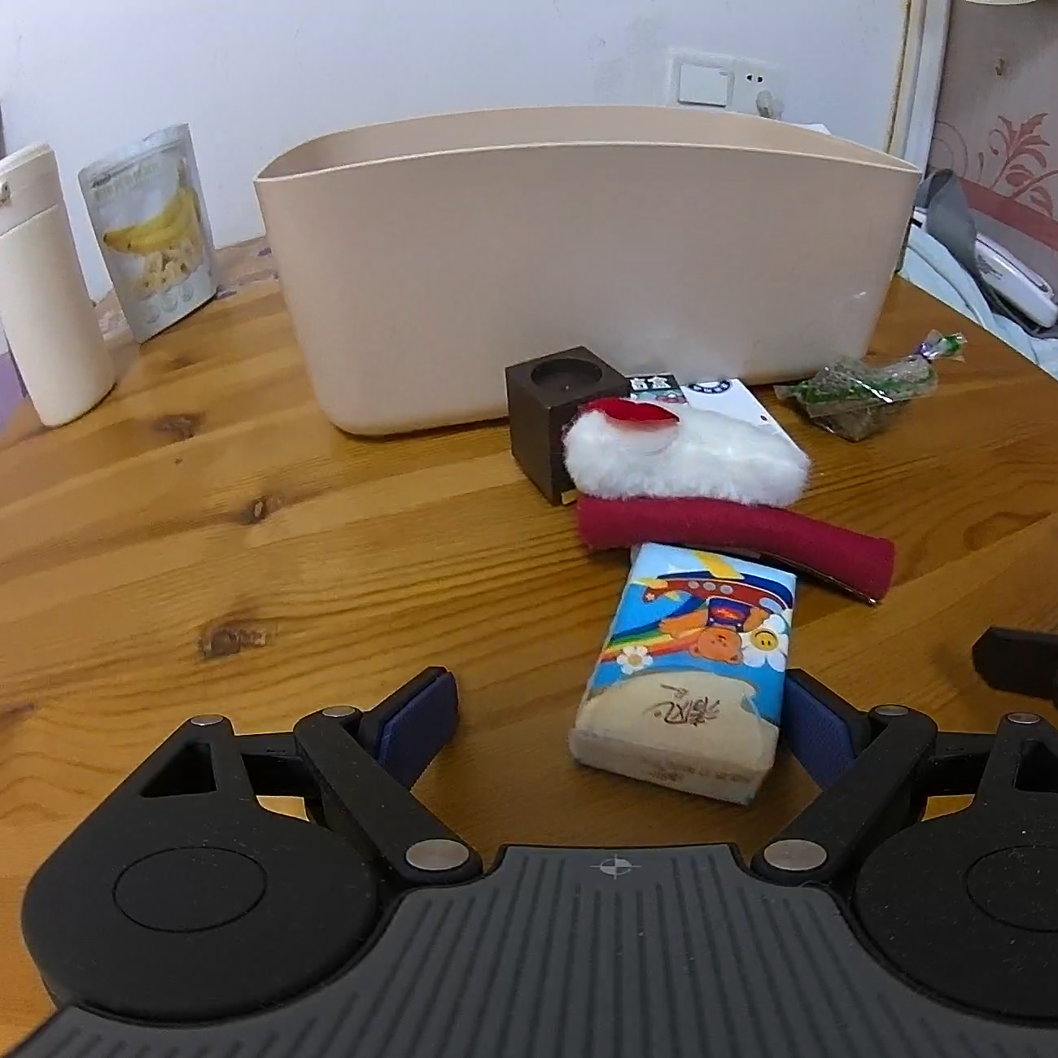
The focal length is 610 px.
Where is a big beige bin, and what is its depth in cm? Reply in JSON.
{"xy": [448, 247], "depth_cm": 18.1}
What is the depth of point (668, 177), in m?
0.180
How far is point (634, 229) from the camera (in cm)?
19.3
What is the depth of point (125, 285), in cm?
30.3
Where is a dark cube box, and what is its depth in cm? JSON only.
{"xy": [548, 391], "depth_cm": 19.0}
